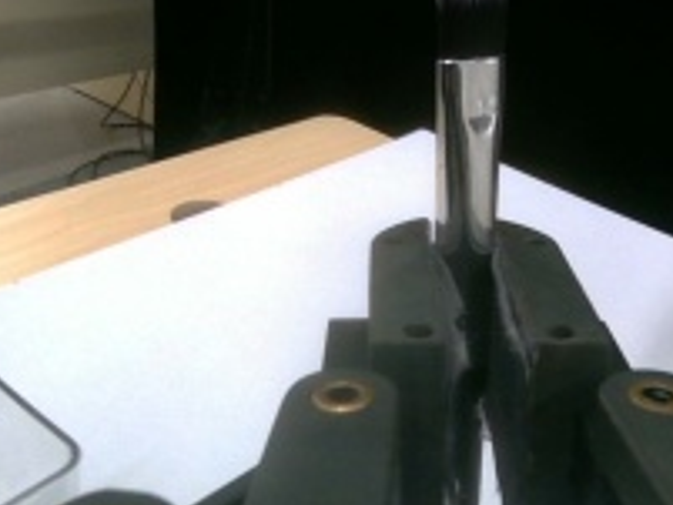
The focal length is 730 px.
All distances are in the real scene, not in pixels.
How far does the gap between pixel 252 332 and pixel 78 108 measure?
183.3 centimetres

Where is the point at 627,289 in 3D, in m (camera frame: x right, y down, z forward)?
(0.198, 0.025, 0.480)

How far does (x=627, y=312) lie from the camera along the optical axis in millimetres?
455

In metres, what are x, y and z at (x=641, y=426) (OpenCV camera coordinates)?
(0.028, 0.016, 0.065)

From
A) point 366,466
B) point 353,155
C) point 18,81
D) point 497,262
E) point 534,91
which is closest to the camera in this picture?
point 366,466

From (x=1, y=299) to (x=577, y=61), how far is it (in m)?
1.067

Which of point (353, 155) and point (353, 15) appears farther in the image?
point (353, 15)

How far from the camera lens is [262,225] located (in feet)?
1.550

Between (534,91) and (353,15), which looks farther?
(353,15)

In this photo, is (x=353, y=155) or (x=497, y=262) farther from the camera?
(x=353, y=155)

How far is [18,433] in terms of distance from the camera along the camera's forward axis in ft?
0.650

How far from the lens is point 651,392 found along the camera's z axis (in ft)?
0.231

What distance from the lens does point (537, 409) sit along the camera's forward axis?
0.076m

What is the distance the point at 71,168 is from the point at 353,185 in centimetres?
155.8

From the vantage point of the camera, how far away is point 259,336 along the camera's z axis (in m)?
0.377

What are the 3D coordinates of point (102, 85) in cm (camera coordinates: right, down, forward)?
(-63.8, -46.1, 203.5)

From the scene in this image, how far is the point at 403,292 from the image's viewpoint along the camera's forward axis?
87mm

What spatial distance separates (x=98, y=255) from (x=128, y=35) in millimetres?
1559

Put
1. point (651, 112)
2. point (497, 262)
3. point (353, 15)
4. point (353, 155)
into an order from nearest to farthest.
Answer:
point (497, 262) → point (353, 155) → point (651, 112) → point (353, 15)

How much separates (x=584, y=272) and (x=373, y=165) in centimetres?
18.9

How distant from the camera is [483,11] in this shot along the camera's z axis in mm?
86

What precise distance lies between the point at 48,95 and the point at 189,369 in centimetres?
184.0

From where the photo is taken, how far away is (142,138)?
6.923ft
